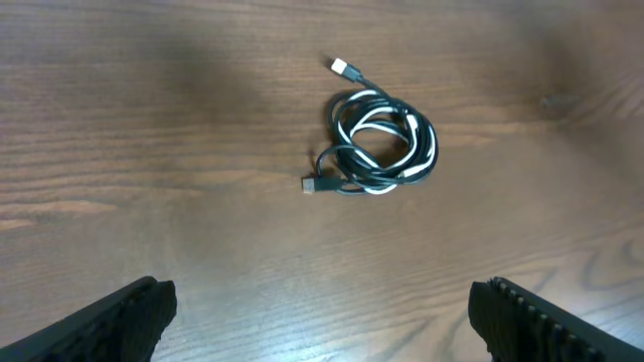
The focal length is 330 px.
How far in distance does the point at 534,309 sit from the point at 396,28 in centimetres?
41.5

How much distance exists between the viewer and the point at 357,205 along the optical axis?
0.36 meters

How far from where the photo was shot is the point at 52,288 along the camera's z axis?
0.865 ft

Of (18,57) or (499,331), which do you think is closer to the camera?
(499,331)

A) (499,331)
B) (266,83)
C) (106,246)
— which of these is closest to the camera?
(499,331)

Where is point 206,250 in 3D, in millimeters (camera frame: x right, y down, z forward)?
(-109, 65, 303)

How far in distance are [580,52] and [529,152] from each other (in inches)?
8.81

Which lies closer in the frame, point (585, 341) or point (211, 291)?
point (585, 341)

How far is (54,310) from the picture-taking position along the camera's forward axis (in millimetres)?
261

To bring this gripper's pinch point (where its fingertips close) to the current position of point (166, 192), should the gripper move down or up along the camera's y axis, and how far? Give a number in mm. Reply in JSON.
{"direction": "up", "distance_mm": 23}

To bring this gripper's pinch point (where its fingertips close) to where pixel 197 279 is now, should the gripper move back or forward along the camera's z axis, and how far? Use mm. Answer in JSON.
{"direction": "forward", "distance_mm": 201}

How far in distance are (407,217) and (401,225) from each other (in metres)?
0.01

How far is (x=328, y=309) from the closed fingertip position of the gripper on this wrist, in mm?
249

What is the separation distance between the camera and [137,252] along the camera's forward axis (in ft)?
0.94

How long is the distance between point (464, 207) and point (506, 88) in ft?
0.63

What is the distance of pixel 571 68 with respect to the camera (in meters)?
0.51

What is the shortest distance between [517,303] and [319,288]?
0.26 meters

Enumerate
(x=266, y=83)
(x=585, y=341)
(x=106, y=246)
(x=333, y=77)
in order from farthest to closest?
1. (x=333, y=77)
2. (x=266, y=83)
3. (x=106, y=246)
4. (x=585, y=341)

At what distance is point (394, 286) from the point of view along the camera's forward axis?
1.152 feet

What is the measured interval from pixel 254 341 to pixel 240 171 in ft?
0.53

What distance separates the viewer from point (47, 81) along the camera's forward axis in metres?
0.29

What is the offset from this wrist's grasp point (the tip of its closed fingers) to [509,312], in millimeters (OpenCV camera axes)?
(48, 0, -13)

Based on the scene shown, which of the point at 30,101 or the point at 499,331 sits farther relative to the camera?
the point at 30,101

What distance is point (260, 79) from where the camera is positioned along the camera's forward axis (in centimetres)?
35.1

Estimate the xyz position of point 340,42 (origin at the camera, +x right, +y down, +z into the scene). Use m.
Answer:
(0.019, -0.166, 0.390)

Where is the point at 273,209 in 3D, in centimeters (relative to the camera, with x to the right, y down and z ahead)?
(-5.1, 2.8, 32.8)

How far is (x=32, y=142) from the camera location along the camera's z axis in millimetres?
279
